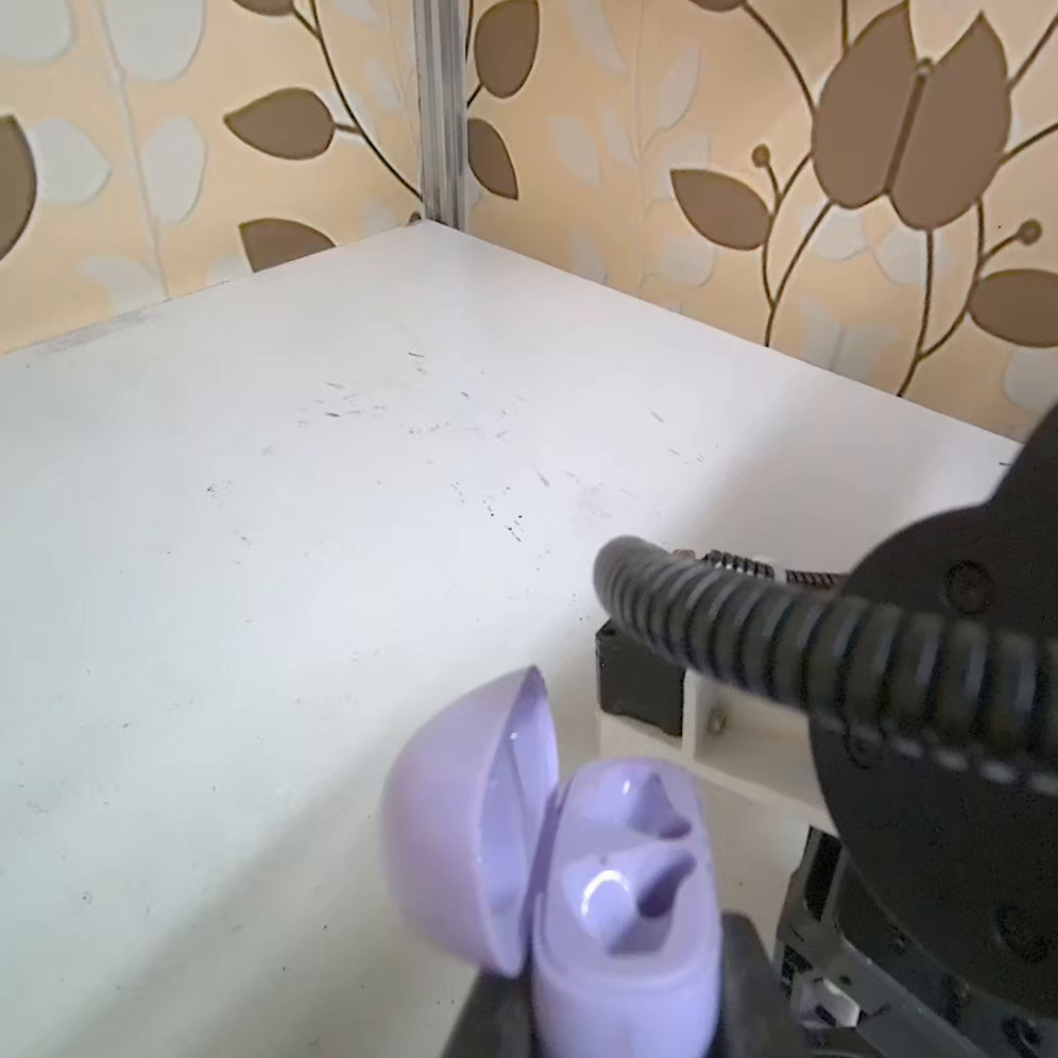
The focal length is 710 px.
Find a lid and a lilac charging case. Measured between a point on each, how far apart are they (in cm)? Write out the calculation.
Lid: at (470, 791), depth ≈ 8.0 cm
Lilac charging case: at (568, 880), depth ≈ 7.9 cm
Difference in the image plane ≈ 1.4 cm
Depth difference = 8.0 − 7.9 = 0.1 cm
Distance = √(difference in the image plane² + depth difference²) = √(1.4² + 0.1²) = 1.4 cm
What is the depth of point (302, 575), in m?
0.373
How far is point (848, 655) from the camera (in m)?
0.062
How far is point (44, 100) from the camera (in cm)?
48.4
